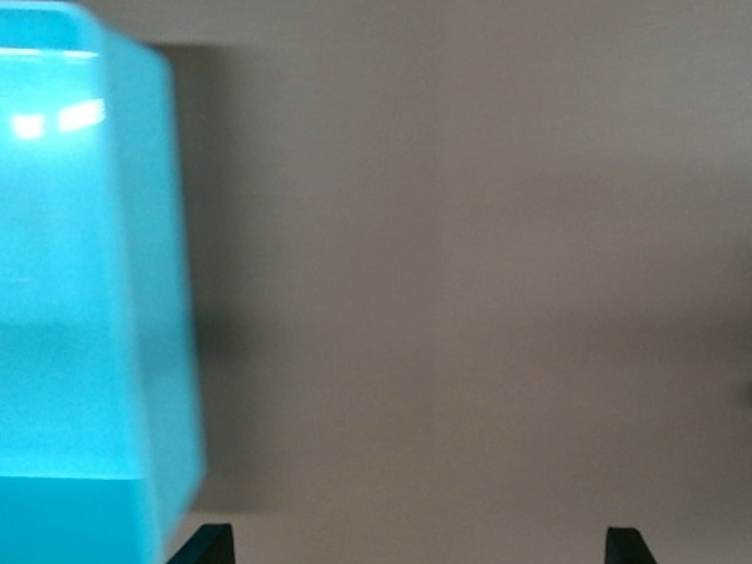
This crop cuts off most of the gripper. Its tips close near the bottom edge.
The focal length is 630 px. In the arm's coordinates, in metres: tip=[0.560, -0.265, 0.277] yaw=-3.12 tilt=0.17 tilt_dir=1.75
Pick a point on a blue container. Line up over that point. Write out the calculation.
Blue container: pixel (70, 464)
Going straight down, the gripper lands at: (432, 310)
Gap right in the image ≈ -0.274 m
Gap up in the image ≈ -0.113 m
Image right, in the arm's axes = (cos(yaw), sin(yaw)) = (cos(-3.12), sin(-3.12)) = (-1.000, -0.022)
Image up, in the arm's axes = (-sin(yaw), cos(yaw)) = (0.022, -1.000)
Move = gap right * image right + gap up * image up = -0.274 * (-1.000, -0.022) + (-0.113) * (0.022, -1.000) = (0.272, 0.119) m
New position = tip + move = (0.560, -0.265) + (0.272, 0.119) = (0.832, -0.146) m
Length of the move = sqrt(0.272^2 + 0.119^2) = 0.297 m
Lined up already (within 0.02 m)? 0.297 >= 0.02, so no
